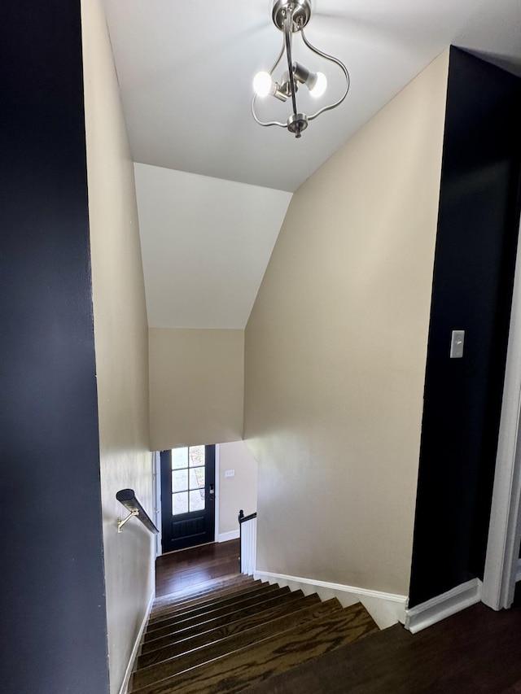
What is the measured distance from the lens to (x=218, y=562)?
473 cm

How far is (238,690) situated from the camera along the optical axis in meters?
1.13

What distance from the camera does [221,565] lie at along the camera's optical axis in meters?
4.65

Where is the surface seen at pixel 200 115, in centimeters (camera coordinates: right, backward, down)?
(-29, -148, -111)

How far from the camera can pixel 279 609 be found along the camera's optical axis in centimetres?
187

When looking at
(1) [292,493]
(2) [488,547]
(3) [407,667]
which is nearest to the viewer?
(3) [407,667]

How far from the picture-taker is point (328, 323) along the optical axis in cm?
183

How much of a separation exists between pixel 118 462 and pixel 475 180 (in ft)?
5.85

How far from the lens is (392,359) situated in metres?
1.36

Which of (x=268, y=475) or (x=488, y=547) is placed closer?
(x=488, y=547)

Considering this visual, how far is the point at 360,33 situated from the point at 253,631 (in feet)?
8.57

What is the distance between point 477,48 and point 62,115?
55.0 inches

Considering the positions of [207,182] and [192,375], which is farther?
[192,375]

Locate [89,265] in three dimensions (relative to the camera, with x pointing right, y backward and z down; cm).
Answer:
(-45, -81, -21)

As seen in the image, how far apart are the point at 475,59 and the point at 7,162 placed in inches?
61.8

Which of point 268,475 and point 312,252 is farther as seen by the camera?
point 268,475

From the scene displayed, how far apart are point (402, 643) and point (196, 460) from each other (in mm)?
4152

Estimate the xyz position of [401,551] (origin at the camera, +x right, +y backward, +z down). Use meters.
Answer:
(0.61, -1.33, 0.88)

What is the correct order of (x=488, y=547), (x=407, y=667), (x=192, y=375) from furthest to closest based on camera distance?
(x=192, y=375) > (x=488, y=547) > (x=407, y=667)

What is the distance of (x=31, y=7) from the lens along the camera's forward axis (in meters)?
0.70

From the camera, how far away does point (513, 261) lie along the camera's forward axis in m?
1.28

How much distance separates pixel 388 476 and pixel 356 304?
827 millimetres

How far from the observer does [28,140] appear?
72 cm
